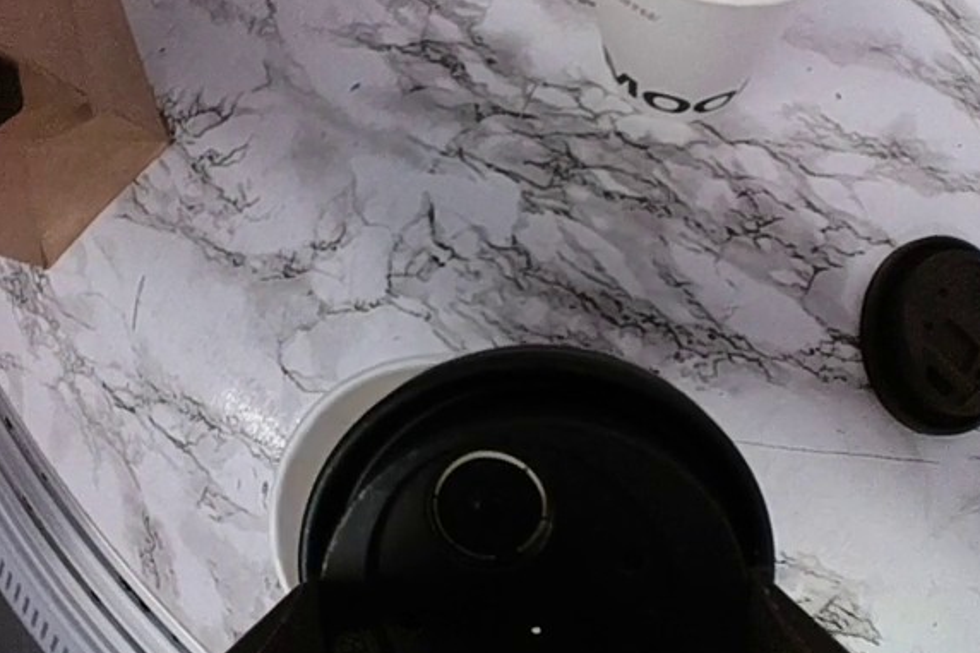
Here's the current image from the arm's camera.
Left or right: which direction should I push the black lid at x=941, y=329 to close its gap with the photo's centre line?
left
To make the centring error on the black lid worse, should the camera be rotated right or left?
left
